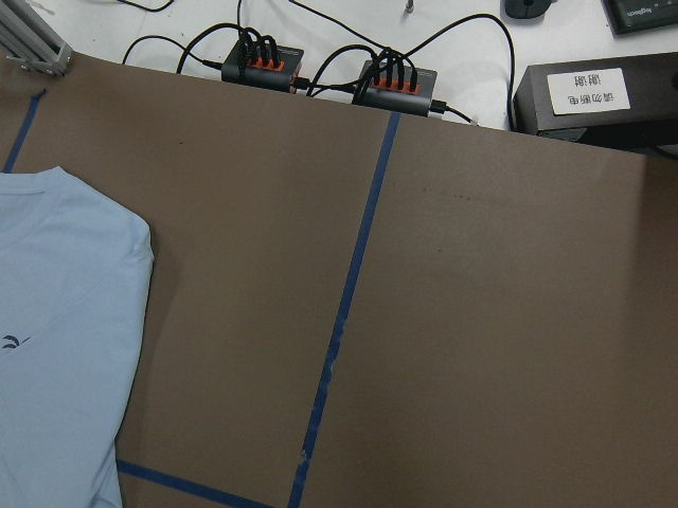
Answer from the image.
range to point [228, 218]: 50 cm.
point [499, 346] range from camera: 45 cm.
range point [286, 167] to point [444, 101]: 24 cm.
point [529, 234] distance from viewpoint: 47 cm.
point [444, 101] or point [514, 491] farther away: Point [444, 101].
